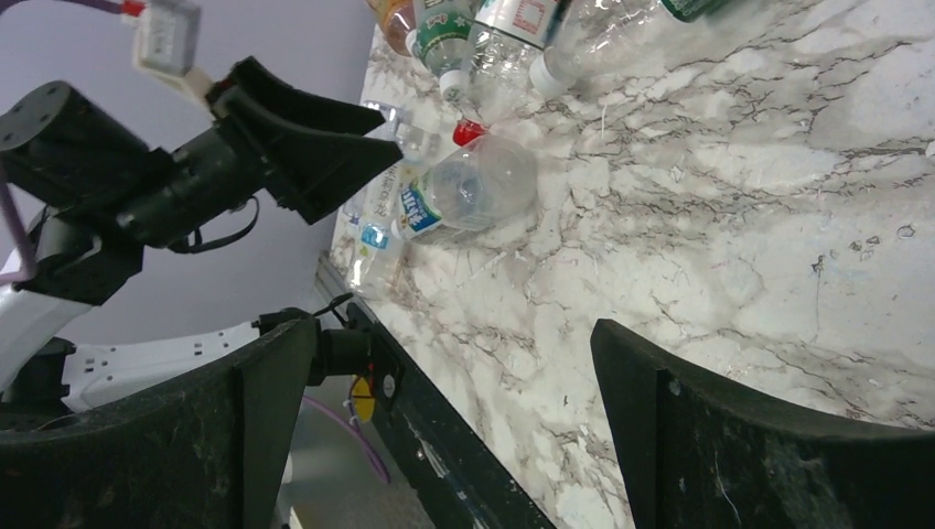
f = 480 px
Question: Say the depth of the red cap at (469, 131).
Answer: In camera coordinates, the red cap at (469, 131) has a depth of 43.5cm.

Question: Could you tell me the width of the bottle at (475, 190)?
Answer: The width of the bottle at (475, 190) is 7.1cm.

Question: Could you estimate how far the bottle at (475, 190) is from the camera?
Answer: The picture puts the bottle at (475, 190) at a depth of 39.5cm.

